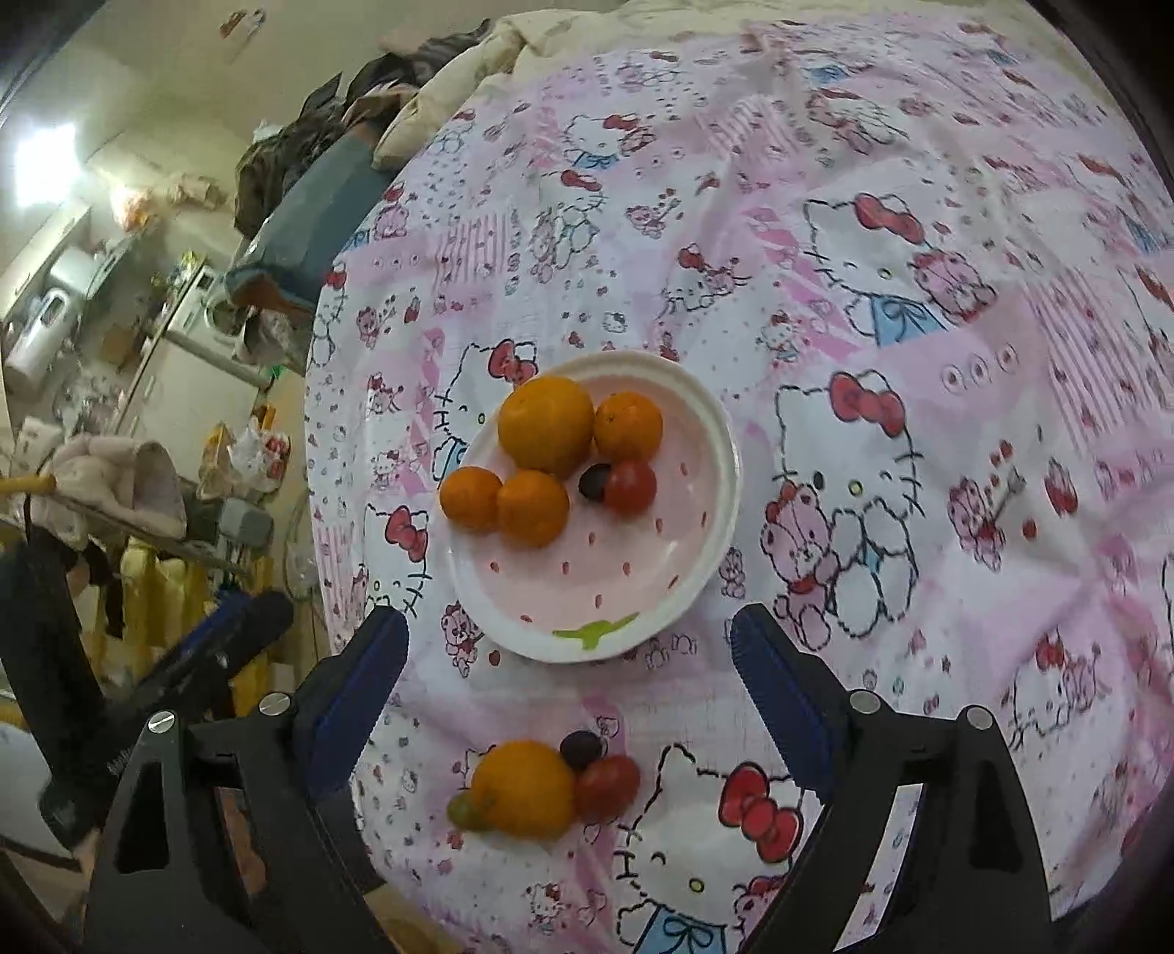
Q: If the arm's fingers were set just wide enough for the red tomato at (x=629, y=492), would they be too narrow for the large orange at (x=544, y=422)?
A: Yes
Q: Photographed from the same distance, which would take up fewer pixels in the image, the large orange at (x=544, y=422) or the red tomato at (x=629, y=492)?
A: The red tomato
